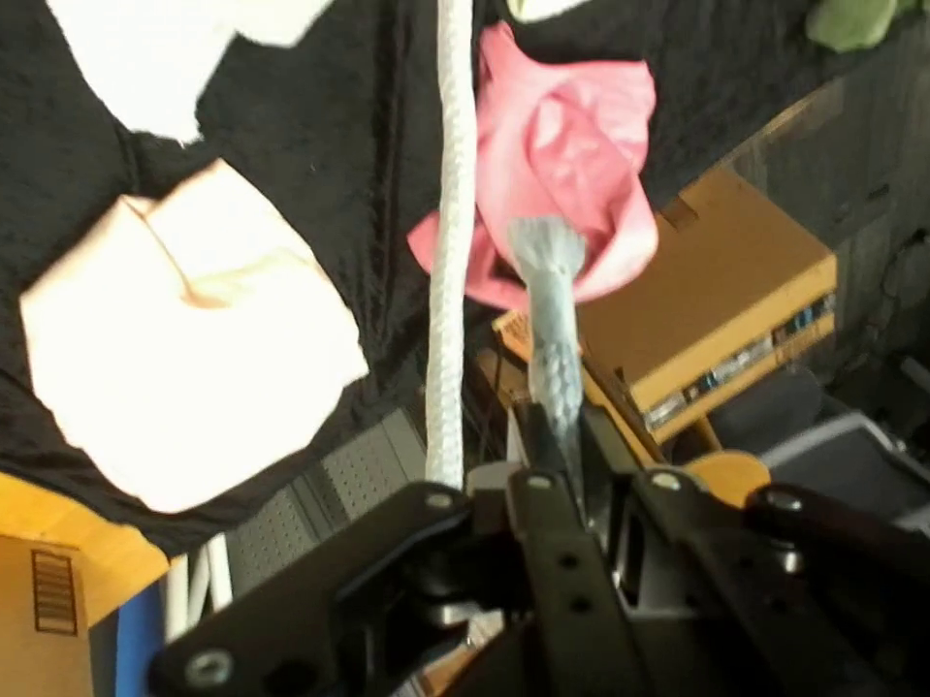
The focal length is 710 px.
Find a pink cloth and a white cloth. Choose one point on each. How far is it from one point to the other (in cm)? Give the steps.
Pink cloth: at (561, 112), depth ≈ 48.0 cm
White cloth: at (199, 360), depth ≈ 47.9 cm
Offset across the image ≈ 29.5 cm
Depth offset = 48.0 - 47.9 = 0.1 cm
Straight-line distance = √(offset across the image² + depth offset²) = √(29.5² + 0.1²) = 29.5 cm
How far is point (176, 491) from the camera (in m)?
0.556
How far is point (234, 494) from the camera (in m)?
0.704
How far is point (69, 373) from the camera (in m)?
0.470
